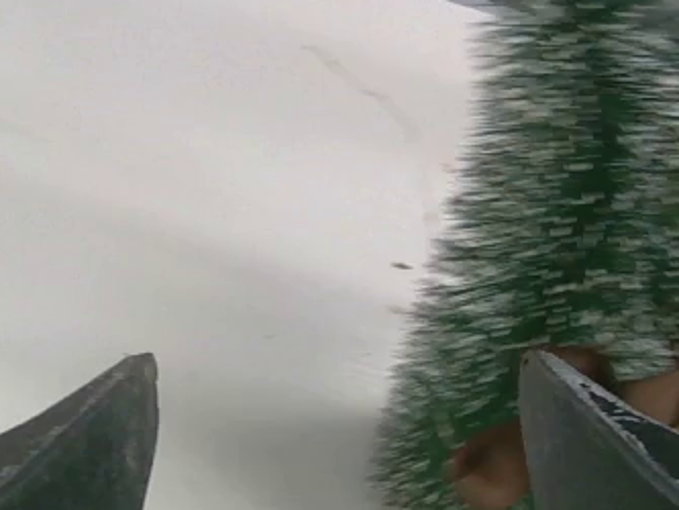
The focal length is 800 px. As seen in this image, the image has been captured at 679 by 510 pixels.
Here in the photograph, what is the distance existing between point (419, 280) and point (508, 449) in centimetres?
30.1

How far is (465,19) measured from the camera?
63.8 cm

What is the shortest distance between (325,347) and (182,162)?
0.557ft

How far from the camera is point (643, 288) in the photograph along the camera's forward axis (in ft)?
0.75

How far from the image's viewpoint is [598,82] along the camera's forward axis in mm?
210

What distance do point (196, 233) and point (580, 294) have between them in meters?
0.36

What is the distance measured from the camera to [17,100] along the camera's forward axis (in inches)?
22.89

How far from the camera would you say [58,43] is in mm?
603

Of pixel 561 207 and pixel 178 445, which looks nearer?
pixel 561 207

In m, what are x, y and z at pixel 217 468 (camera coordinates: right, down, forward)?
(-0.076, 0.132, 0.490)

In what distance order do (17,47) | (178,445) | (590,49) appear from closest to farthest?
(590,49) < (178,445) < (17,47)

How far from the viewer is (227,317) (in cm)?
52.9

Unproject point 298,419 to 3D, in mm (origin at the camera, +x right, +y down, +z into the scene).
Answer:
(-26, 105, 505)

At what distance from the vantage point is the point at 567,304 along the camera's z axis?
0.23 meters

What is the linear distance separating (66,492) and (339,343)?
16.81 inches

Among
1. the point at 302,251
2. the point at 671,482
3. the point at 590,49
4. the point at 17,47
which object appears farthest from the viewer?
the point at 17,47

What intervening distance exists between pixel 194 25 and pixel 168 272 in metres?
0.20

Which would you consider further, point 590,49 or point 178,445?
point 178,445

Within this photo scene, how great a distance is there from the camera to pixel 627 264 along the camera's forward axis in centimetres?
22.6

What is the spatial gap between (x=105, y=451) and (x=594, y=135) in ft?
0.51

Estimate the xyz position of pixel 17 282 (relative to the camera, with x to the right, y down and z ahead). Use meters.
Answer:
(-0.214, 0.018, 0.528)

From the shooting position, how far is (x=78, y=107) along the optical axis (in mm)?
583

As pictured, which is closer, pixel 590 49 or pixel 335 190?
pixel 590 49
